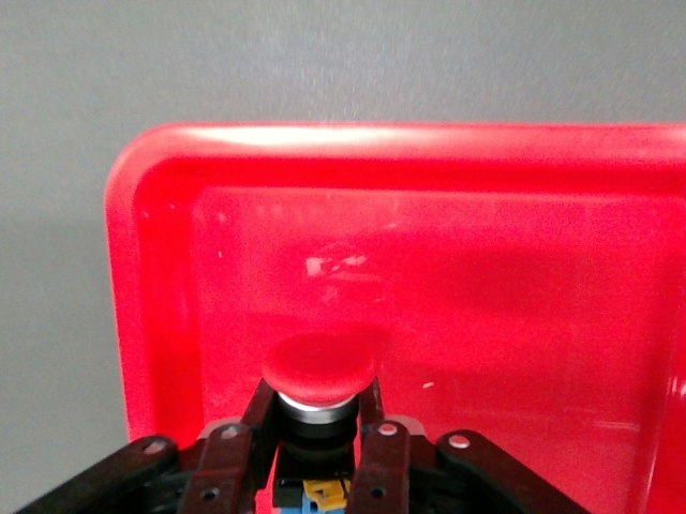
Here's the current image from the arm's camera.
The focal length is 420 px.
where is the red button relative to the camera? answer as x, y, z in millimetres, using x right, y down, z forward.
(-9, 35, 126)
